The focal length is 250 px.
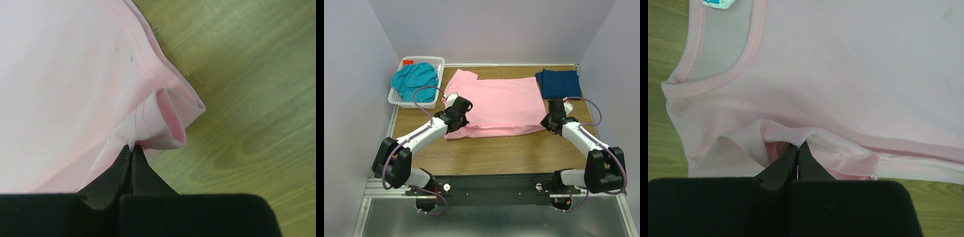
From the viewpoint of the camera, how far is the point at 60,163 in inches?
8.54

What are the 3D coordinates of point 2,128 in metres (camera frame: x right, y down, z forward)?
(-0.144, 0.009, 0.221)

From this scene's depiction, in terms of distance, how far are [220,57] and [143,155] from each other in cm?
8.9

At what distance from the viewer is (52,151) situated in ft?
0.707

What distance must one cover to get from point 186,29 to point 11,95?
15.8 centimetres

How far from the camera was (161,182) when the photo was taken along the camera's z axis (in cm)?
9.0

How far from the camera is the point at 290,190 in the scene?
18.3 centimetres

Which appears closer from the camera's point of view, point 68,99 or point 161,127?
point 161,127

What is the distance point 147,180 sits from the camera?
92 millimetres

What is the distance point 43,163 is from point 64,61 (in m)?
0.096

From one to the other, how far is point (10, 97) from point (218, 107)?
0.176m

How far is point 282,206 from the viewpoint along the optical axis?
187 mm

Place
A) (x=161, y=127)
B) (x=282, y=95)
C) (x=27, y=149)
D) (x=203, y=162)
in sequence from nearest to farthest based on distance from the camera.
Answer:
(x=161, y=127), (x=282, y=95), (x=203, y=162), (x=27, y=149)

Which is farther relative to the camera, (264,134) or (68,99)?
(68,99)

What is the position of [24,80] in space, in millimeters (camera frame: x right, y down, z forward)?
(-113, -33, 204)

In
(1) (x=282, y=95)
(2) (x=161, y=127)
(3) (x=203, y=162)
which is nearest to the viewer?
(2) (x=161, y=127)

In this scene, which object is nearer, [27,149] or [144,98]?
[144,98]

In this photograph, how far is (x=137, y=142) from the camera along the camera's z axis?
0.496 ft

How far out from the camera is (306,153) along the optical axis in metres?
0.175

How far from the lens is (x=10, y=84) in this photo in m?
0.208

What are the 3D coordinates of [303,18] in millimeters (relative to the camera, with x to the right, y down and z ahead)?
(88, -61, 156)

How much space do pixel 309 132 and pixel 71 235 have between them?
0.177 metres

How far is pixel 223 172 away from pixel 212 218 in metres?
0.165
